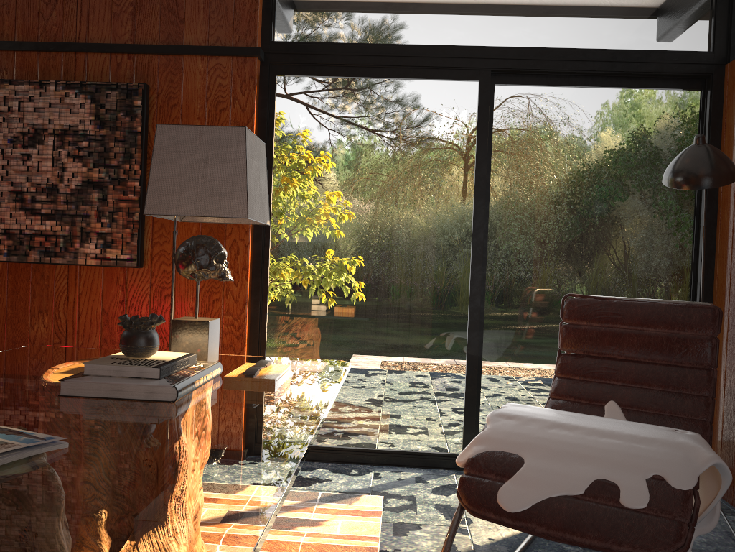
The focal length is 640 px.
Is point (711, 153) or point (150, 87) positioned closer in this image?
point (711, 153)

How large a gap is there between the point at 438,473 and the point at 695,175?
170 centimetres

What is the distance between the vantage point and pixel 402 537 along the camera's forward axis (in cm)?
229

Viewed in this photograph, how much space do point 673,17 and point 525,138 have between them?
874 mm

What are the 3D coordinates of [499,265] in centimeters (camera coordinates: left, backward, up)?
(-64, -310, 5)

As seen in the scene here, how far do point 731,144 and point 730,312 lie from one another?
759 mm

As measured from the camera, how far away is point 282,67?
10.1 ft

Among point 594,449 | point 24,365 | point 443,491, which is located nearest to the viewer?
point 594,449

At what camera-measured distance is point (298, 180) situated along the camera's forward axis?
3099mm

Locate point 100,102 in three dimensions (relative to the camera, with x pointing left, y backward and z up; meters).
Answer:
(1.25, -2.99, 0.81)

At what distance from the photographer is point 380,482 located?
285cm

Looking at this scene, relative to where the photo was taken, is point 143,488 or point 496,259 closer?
point 143,488

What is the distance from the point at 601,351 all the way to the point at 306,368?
123 centimetres

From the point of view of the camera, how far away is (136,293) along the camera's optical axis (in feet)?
10.1

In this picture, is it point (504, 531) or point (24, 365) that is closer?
point (24, 365)

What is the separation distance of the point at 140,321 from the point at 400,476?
1686 millimetres

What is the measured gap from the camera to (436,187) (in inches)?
121

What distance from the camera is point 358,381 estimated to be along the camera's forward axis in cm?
310

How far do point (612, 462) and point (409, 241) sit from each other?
1629 millimetres

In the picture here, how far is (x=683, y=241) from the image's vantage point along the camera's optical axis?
10.0ft

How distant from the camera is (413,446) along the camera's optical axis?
3.09 m

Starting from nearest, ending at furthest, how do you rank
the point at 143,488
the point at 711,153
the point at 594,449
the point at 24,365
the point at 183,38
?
1. the point at 143,488
2. the point at 594,449
3. the point at 24,365
4. the point at 711,153
5. the point at 183,38

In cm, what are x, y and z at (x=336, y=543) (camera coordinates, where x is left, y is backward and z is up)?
(11, -218, -91)
